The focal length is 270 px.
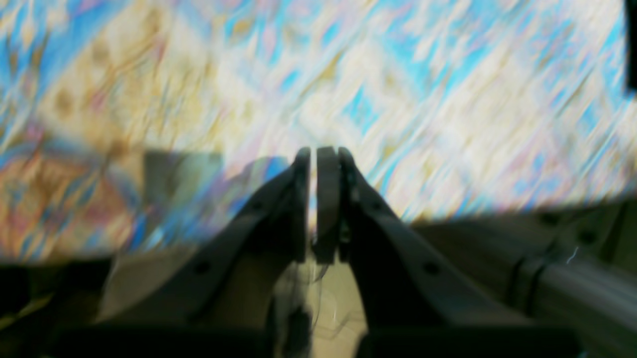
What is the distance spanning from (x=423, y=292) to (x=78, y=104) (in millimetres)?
184

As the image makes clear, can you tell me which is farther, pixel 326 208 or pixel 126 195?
pixel 126 195

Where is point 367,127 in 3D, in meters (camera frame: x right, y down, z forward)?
(0.031, -0.040, 0.196)

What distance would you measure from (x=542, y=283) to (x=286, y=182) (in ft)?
0.88

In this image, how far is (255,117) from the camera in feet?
0.56

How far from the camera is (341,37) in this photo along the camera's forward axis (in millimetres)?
175

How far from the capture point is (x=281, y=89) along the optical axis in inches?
6.74

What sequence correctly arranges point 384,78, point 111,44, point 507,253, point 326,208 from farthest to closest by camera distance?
point 507,253 → point 384,78 → point 111,44 → point 326,208

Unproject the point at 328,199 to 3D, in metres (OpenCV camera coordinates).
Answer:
(0.002, 0.006, 0.093)

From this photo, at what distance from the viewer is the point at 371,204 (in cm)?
8.7

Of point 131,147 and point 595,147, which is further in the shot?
point 595,147

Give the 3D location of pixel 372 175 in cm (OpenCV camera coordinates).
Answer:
(3.7, -0.5, 20.7)

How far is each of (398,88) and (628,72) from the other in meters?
0.26

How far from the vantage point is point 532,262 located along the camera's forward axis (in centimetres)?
25.2

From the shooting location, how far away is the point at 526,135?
24.4 centimetres

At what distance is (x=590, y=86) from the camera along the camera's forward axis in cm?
25.2

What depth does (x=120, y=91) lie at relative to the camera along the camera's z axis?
145mm

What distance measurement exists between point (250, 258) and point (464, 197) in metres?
0.22

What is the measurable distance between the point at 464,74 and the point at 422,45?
4.4 centimetres

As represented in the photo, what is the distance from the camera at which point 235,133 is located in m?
0.17

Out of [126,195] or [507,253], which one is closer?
[126,195]

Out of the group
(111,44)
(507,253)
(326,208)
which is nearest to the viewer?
(326,208)

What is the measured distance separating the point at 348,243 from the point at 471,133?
0.597 feet
